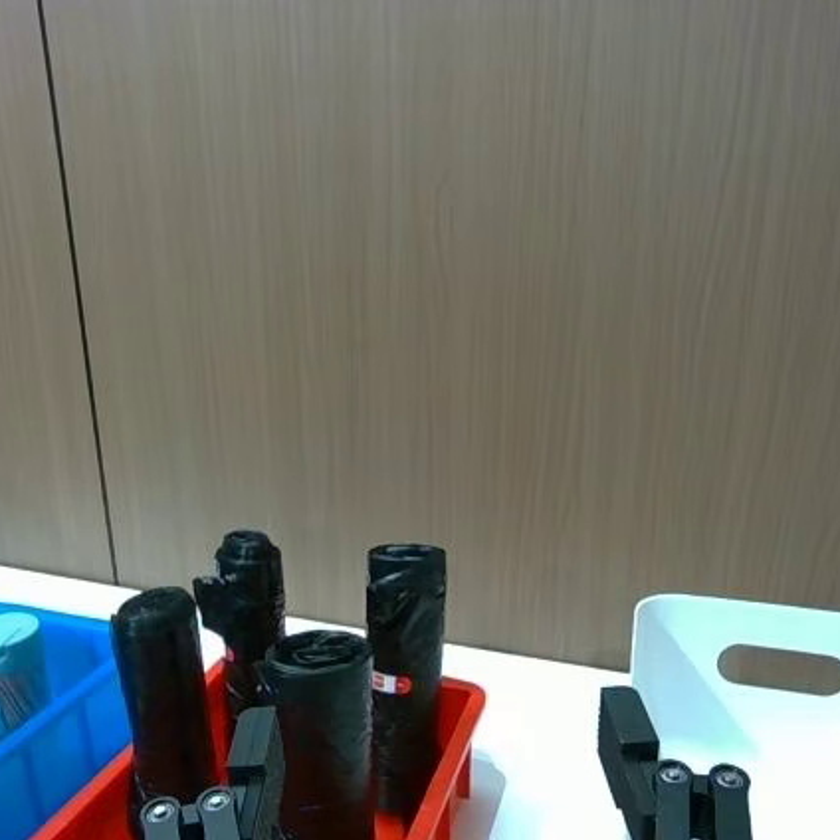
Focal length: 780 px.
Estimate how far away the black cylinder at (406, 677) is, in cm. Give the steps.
Actual size ≈ 16.2 cm
Opposite edges: (406, 545), (406, 817)
Apparent size = 817 - 545 = 272 px
Distance = focal length * actual size / apparent size = 780 * 16.2 / 272 = 46.5 cm
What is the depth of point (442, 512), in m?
0.630
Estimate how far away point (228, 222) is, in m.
0.610
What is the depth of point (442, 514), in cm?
63.1
